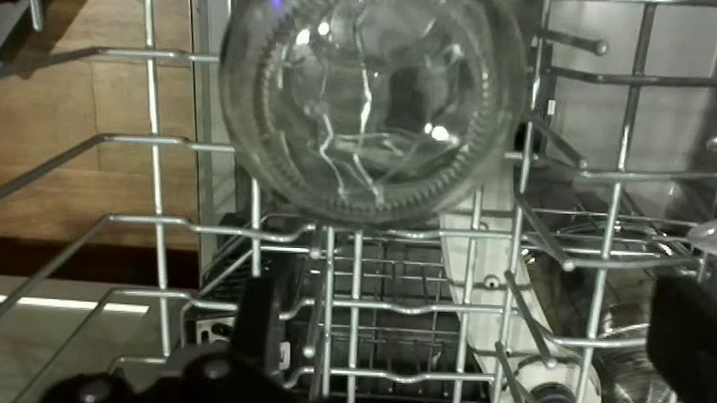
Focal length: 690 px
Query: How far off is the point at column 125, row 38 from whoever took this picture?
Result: 93.1cm
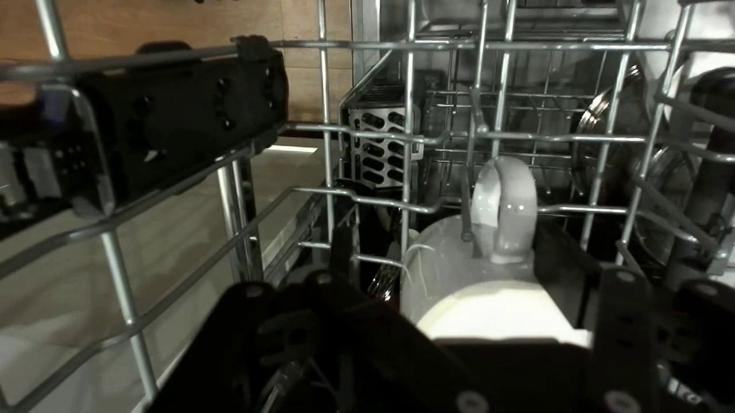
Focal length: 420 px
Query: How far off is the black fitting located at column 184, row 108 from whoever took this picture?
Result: 16.3cm
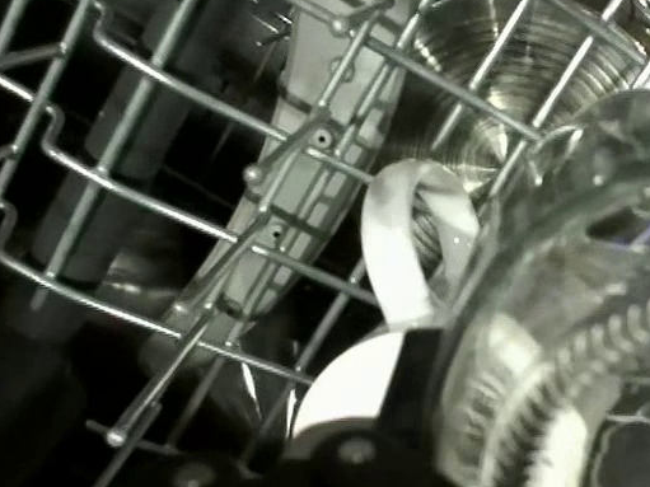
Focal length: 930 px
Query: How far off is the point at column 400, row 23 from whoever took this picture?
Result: 30.8cm
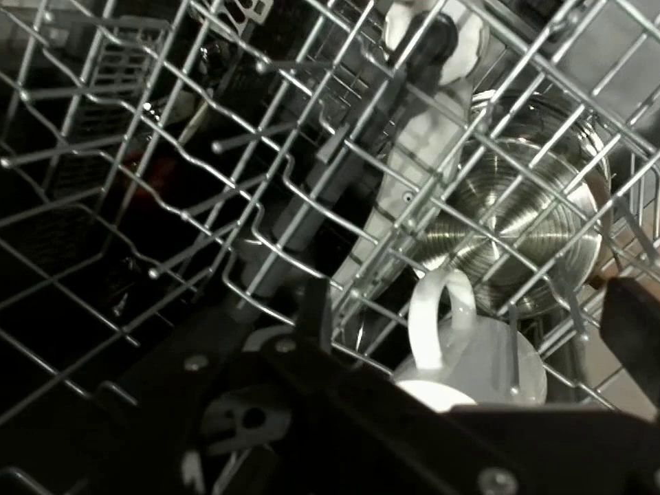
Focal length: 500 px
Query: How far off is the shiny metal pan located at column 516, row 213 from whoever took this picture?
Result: 31.0cm
